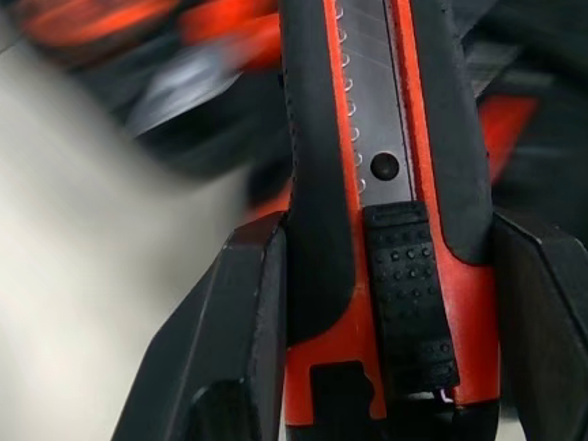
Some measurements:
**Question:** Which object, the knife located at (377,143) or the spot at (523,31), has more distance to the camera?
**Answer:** the spot at (523,31)

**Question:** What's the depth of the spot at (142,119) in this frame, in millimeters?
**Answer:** approximately 205 millimeters

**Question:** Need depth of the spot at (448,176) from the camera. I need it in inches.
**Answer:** approximately 3.7 inches

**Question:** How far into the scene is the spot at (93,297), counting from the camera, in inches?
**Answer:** approximately 7.8 inches

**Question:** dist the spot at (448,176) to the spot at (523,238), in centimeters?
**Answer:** approximately 1.9 centimeters

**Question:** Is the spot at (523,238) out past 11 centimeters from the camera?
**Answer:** no

